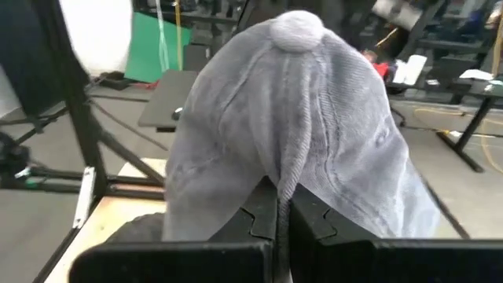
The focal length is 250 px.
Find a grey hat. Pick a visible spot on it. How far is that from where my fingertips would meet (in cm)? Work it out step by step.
Where the fingertips would meet: at (280, 185), depth ≈ 10.9 cm
Grey hat: at (287, 119), depth ≈ 9.9 cm
Forward = object depth - fingertip depth = 9.9 - 10.9 = -1.0 cm
Right of the fingertips ≈ 0.2 cm
Down from the fingertips ≈ -2.7 cm
Total distance = sqrt(forward^2 + right^2 + down^2) = sqrt((-1.0)^2 + 0.2^2 + (-2.7)^2) = 2.9 cm
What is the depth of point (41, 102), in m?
2.794
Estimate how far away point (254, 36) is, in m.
0.109
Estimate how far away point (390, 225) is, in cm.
10.6
